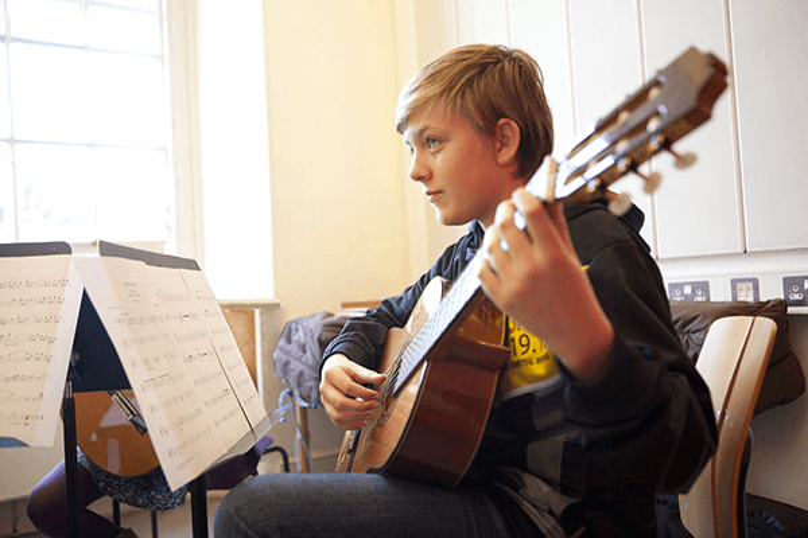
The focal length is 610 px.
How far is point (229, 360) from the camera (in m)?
1.099
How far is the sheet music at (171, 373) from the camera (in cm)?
83.2
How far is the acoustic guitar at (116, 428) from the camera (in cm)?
153.3
